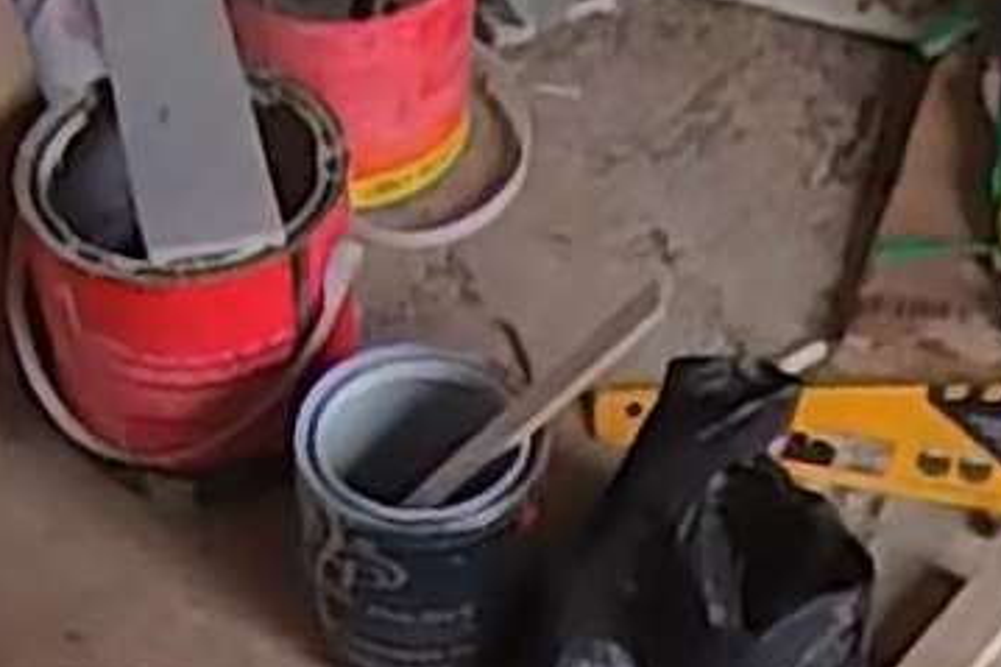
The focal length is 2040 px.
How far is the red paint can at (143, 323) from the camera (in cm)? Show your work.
Edges: (103, 80), (103, 461)
Physical size ≈ 18.1 cm
Apparent size = 461 - 80 = 381 px
Depth = focal length × physical size / apparent size = 2040 × 18.1 / 381 = 96.9 cm
